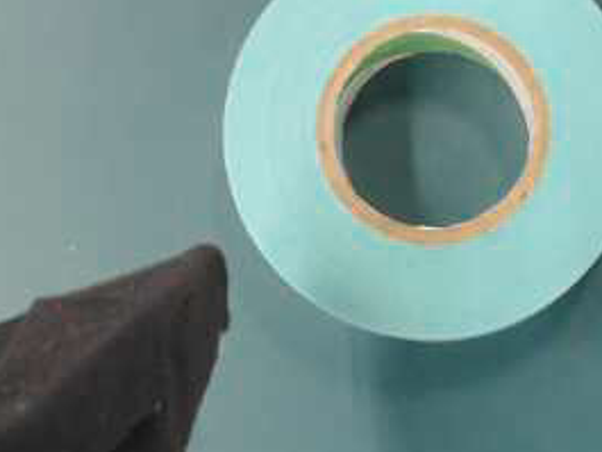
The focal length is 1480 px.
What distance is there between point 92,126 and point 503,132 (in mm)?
57

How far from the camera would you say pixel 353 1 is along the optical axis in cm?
19.4

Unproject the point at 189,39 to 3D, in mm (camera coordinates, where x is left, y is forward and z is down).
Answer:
(15, 207, -26)

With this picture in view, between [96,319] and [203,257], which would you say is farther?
[203,257]

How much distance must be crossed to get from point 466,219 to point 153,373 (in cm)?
7.3

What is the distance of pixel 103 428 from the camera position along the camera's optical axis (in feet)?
0.405

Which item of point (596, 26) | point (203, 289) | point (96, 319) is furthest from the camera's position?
point (596, 26)

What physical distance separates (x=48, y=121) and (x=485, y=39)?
6.2 cm

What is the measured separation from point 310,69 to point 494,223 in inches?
1.24

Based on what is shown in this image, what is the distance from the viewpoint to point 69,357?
11.7 cm

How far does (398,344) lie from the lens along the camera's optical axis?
0.199 m

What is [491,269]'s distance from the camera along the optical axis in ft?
0.616

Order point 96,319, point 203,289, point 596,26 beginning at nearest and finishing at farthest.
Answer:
point 96,319, point 203,289, point 596,26

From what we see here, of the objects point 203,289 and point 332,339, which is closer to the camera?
point 203,289

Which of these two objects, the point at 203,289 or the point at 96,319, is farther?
the point at 203,289

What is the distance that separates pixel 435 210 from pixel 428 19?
0.026m

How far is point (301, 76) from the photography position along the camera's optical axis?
0.637ft

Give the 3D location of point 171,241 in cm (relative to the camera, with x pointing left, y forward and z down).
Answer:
(1.8, 20.4, 0.2)

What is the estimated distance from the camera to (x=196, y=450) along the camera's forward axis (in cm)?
20.1

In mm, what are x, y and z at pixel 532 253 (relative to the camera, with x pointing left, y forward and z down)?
(-30, 187, 3)

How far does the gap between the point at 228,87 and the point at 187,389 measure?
0.066 metres

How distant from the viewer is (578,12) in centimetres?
19.0

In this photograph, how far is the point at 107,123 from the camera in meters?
0.207
